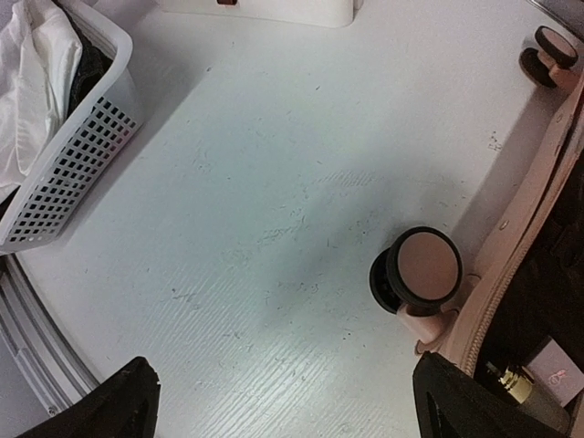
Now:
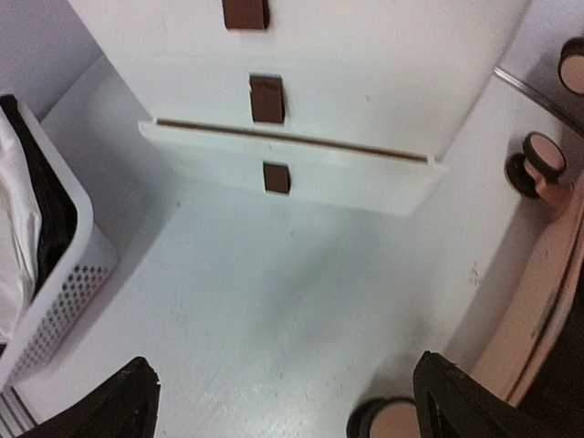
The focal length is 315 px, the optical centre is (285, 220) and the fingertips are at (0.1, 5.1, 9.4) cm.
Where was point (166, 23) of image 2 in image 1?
out of view
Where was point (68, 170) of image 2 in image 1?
[110, 20]
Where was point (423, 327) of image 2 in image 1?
[445, 180]
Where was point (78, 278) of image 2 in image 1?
[106, 120]
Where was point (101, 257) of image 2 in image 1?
[131, 107]
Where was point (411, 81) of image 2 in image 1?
out of view
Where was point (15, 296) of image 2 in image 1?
[40, 136]
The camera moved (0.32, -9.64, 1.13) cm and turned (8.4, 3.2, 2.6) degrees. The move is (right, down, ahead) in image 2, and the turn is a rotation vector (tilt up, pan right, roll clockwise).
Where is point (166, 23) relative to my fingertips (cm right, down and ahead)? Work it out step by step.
Match in image 1: out of view, so can't triangulate
Depth by eye ≈ 14.2 cm
Right of the camera ≈ -6.6 cm
Down from the camera ≈ -10.9 cm
Offset = (right, down, depth) − fingertips = (-6.6, -10.9, 14.2) − (0.1, 5.1, 9.4) = (-6.7, -16.0, 4.8) cm
Would the fingertips close on that exact spot? no
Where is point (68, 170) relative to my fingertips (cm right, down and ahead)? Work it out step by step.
Match in image 1: (110, 20)
Lens distortion: too large to triangulate
Depth by eye ≈ 21.7 cm
Right of the camera ≈ -18.1 cm
Down from the camera ≈ -4.2 cm
Offset = (right, down, depth) − fingertips = (-18.1, -4.2, 21.7) − (0.1, 5.1, 9.4) = (-18.2, -9.3, 12.3) cm
Would the fingertips close on that exact spot? no
